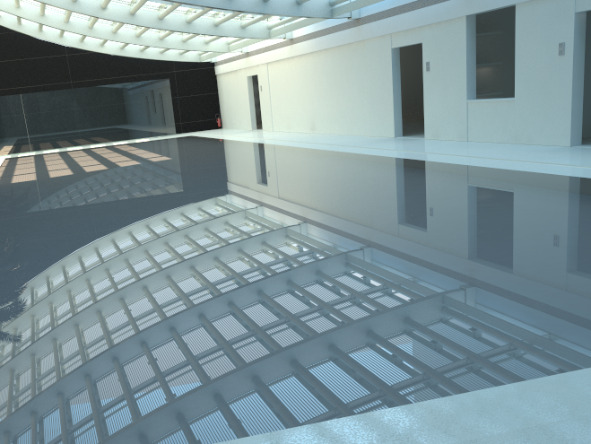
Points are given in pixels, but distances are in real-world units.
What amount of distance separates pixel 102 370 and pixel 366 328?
1777 millimetres

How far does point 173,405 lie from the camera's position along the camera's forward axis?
13.6ft

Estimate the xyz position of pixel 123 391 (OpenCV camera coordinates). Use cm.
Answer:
(-101, 98, 445)

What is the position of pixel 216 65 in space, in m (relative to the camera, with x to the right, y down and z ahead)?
(-3.99, -7.62, 40.82)

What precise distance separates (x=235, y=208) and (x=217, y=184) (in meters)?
3.71

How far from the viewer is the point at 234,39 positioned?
3344 centimetres

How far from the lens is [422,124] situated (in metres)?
27.0

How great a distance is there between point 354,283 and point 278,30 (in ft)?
74.0

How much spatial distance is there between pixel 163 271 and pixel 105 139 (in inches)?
1268

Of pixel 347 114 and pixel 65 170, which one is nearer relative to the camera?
pixel 65 170

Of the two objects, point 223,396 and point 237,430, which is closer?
point 237,430

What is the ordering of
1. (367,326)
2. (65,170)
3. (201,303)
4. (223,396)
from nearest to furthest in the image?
1. (223,396)
2. (367,326)
3. (201,303)
4. (65,170)

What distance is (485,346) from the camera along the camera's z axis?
4726 mm

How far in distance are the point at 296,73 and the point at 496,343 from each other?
25.5 meters

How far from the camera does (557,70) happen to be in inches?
607

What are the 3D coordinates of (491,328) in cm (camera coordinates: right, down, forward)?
(125, 69, 506)

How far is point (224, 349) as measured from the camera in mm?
5087

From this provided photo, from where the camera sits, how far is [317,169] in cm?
1617

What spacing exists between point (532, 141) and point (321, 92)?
12.0 metres

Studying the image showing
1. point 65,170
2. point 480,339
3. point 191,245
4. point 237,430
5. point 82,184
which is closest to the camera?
point 237,430

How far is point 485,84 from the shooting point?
20.3m

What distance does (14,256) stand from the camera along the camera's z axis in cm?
949

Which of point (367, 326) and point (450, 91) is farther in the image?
point (450, 91)
